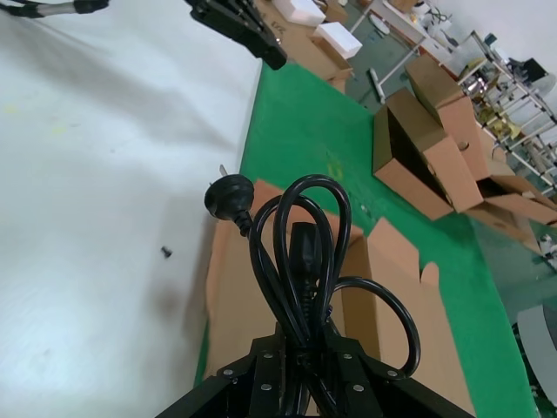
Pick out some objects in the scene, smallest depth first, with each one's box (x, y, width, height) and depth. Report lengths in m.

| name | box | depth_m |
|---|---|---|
| cardboard box | [206, 181, 267, 233] | 0.359 |
| cardboard box | [406, 55, 83, 126] | 0.564 |
| cardboard box | [479, 175, 78, 49] | 0.629 |
| cardboard box | [372, 89, 111, 131] | 0.721 |
| cardboard box | [255, 0, 97, 81] | 1.703 |
| white box | [314, 22, 48, 37] | 1.905 |

